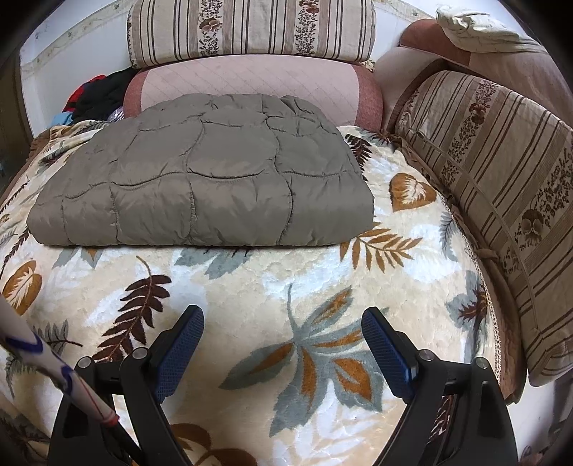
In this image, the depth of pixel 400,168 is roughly 43 cm.
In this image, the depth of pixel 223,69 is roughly 43 cm.
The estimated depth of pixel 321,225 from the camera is 23 cm.
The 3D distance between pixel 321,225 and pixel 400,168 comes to 33 cm.
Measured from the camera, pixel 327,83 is 48 cm away.
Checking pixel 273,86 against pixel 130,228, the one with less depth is pixel 130,228.
